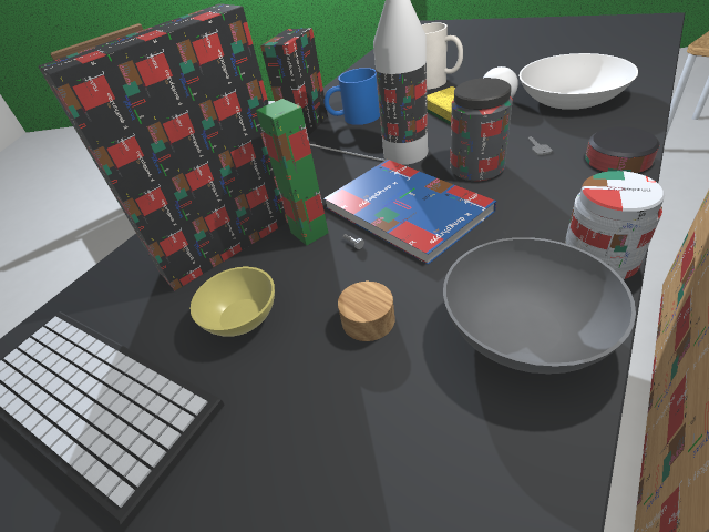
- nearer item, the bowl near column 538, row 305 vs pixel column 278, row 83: bowl near column 538, row 305
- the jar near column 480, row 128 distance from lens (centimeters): 61
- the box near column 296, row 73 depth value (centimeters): 79
